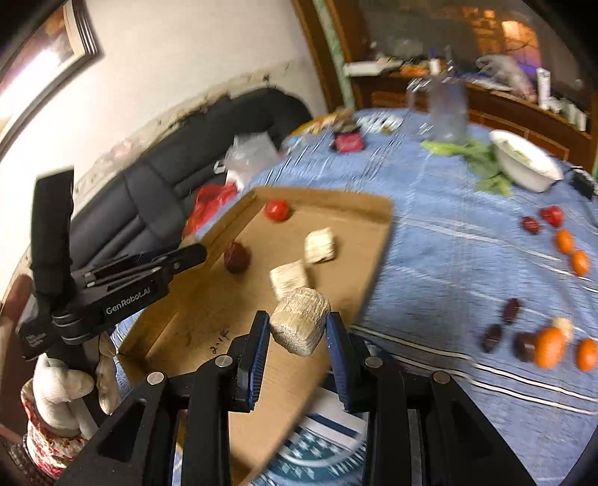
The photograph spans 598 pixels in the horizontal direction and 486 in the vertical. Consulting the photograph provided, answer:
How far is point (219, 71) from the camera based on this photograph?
3.096 ft

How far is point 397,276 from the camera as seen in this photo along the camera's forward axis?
8.14 inches

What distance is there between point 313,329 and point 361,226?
0.180 metres

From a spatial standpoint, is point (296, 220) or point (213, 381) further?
point (296, 220)

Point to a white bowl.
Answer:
(523,161)

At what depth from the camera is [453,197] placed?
249 millimetres

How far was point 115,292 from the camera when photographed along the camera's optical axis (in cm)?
9.9

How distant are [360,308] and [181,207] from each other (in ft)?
3.196

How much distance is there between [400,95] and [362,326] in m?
1.093

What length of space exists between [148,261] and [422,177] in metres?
0.368

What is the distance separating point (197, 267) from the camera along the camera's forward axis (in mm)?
275

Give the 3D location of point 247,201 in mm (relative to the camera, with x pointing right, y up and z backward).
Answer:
(-70, 83, -324)

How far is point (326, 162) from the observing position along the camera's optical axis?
375mm

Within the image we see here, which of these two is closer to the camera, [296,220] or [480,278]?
[480,278]

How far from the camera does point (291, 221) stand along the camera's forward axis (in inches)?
11.88

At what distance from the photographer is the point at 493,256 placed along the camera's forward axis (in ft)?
0.587

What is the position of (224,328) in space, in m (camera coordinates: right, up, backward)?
(-0.073, -0.071, -0.219)

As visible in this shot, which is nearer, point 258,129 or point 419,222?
point 419,222
